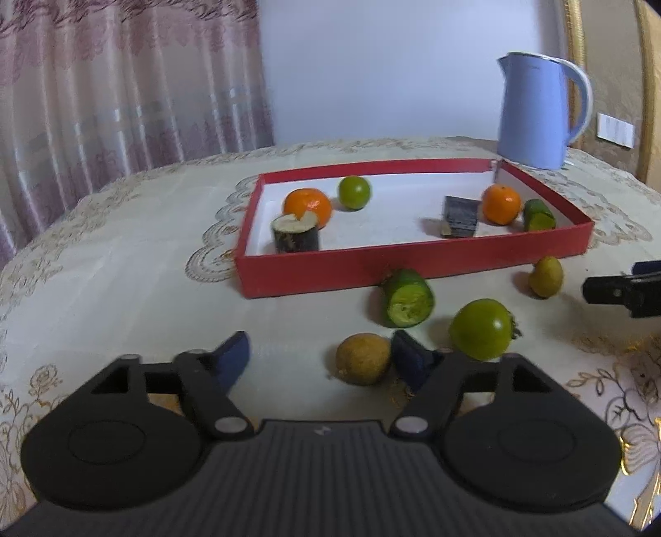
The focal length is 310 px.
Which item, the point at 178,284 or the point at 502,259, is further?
the point at 178,284

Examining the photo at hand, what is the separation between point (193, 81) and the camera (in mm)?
847

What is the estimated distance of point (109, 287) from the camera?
0.227m

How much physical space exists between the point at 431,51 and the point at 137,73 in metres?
0.993

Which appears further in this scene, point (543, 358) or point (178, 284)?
point (178, 284)

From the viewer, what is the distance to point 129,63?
2.119ft

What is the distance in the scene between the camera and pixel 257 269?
0.622 feet

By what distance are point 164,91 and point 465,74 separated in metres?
1.019

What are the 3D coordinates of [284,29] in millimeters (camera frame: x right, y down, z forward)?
(-162, -953, 992)

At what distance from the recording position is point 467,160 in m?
0.346

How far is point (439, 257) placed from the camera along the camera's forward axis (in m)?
0.194

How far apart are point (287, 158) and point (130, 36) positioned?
0.745m

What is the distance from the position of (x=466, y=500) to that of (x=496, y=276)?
0.649 feet

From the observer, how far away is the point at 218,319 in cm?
18.8

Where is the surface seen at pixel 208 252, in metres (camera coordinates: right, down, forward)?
(-0.104, -0.009, 0.263)

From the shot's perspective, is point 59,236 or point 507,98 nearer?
point 59,236

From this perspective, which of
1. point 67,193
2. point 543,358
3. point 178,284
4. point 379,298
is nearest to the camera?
point 543,358

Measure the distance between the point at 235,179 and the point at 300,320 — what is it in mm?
334

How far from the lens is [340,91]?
42.28 inches

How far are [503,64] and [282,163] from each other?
484 millimetres

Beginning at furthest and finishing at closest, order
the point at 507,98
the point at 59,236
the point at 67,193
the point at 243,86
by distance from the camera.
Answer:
the point at 243,86
the point at 67,193
the point at 507,98
the point at 59,236

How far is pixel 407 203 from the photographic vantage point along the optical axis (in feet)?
1.027

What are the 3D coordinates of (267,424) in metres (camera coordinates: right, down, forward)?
(-0.012, 0.036, 0.061)
